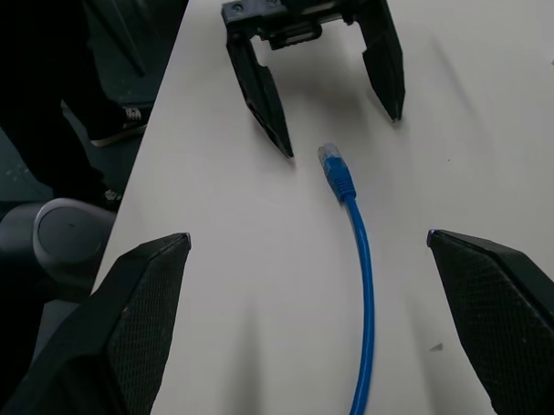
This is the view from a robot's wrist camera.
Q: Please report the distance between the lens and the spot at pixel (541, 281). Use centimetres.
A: Around 6.8 cm.
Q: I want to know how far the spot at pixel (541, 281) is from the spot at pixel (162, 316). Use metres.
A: Around 0.076 m.
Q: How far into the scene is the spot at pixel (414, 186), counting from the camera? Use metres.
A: Around 0.213 m.
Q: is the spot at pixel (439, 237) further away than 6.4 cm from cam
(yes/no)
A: Yes.
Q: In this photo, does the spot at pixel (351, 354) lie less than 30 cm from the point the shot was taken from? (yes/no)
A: Yes.
